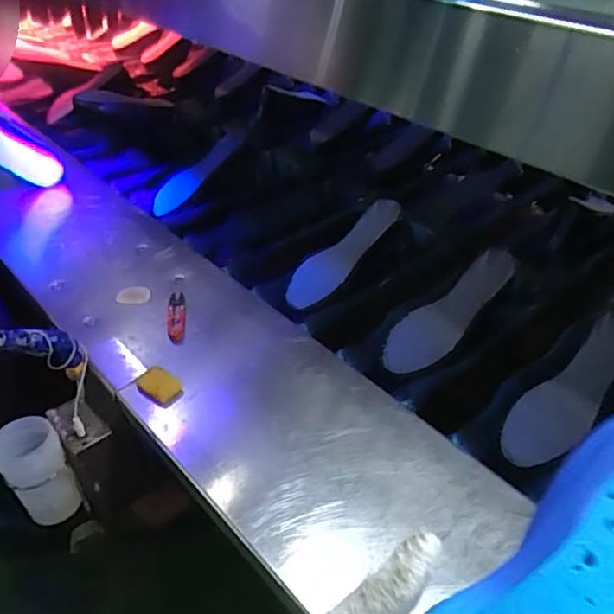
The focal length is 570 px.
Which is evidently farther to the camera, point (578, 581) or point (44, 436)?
point (44, 436)

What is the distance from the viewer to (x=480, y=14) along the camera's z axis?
385mm

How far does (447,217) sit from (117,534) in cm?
97.7

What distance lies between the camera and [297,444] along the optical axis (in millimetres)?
628

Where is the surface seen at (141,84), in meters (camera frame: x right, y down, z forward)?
(-0.486, -0.653, 1.682)

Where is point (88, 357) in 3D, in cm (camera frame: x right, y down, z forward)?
(-27.6, 6.4, 72.5)

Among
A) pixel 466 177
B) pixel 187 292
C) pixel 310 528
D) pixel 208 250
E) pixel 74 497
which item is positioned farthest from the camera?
pixel 466 177

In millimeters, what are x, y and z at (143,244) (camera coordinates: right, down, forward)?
(-267, -103, 939)

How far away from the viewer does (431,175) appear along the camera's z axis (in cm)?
130.0

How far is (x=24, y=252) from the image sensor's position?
38.89 inches

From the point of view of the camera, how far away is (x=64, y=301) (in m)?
0.838

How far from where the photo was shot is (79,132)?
1.421m

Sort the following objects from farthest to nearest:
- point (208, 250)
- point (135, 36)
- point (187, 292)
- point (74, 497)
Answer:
1. point (135, 36)
2. point (208, 250)
3. point (187, 292)
4. point (74, 497)

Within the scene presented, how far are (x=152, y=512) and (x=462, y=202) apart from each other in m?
0.949

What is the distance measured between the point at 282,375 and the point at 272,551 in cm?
22.5

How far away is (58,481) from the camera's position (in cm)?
71.3

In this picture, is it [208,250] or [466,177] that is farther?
[466,177]

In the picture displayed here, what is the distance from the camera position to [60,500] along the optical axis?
2.377 ft

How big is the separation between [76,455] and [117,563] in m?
0.688

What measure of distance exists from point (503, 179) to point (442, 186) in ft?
0.484

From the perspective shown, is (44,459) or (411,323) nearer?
(44,459)

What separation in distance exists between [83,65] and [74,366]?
1440 millimetres

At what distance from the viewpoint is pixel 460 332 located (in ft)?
2.534
